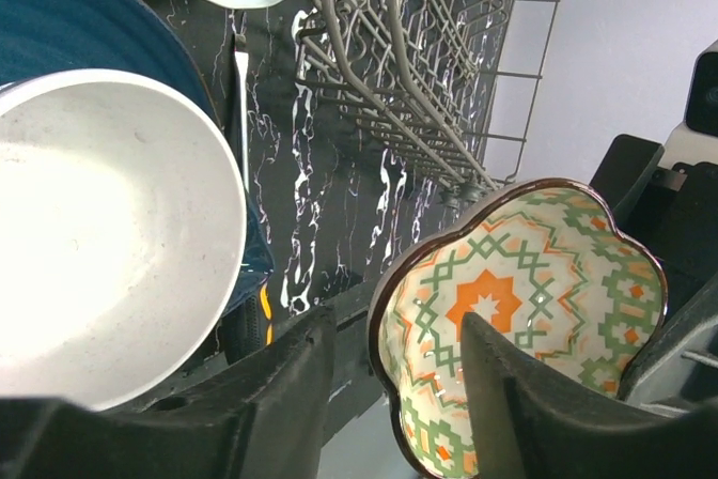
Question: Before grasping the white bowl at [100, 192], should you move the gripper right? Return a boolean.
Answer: False

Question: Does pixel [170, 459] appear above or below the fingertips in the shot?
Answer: Below.

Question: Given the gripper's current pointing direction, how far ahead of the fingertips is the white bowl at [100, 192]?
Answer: 2.1 in.

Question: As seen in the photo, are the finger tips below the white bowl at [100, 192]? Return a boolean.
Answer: True.

